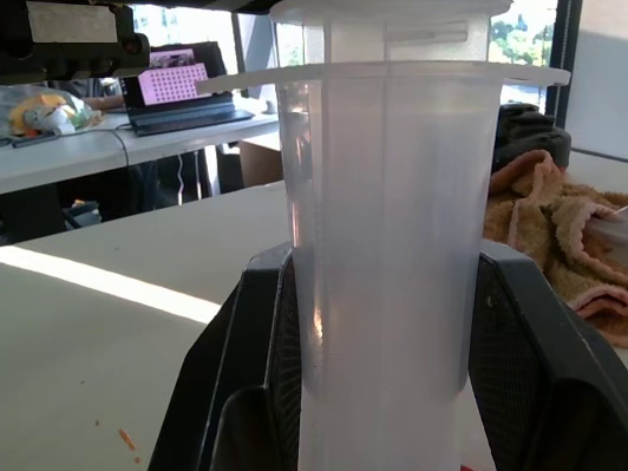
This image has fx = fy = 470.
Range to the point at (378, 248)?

The depth is 7.5 centimeters.

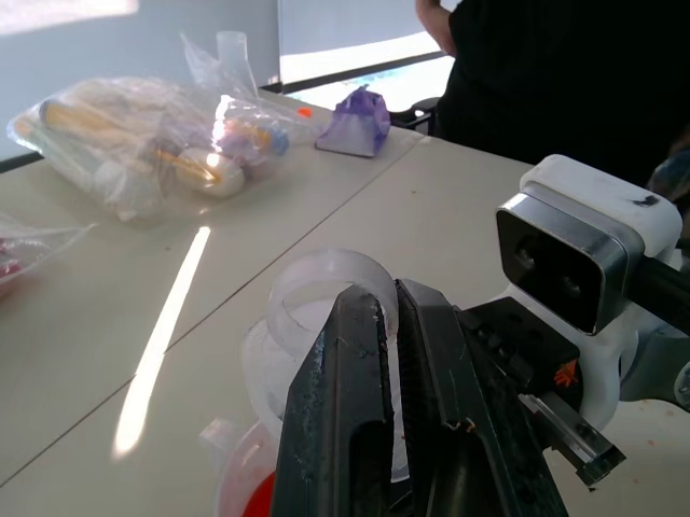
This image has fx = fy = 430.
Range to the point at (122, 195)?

The depth is 42.6 centimeters.

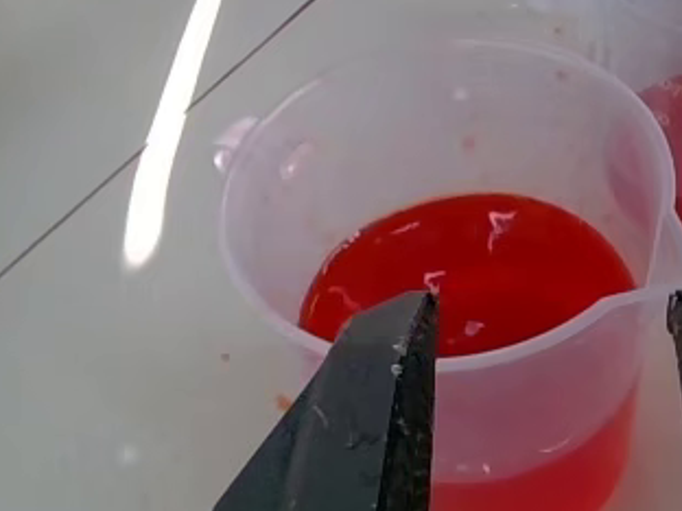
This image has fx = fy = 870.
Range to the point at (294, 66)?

The depth is 38.1 centimeters.

